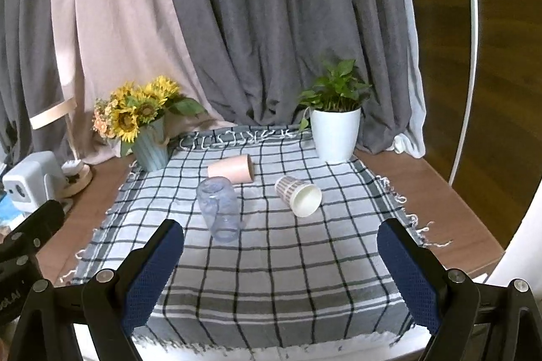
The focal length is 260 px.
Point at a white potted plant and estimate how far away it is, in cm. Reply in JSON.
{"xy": [336, 96], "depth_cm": 66.1}
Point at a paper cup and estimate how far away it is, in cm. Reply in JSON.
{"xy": [300, 195], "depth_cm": 51.4}
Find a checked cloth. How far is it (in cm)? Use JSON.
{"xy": [296, 281], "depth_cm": 38.8}
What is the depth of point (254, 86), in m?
0.792
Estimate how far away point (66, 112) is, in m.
0.579
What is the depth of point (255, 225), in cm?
51.7
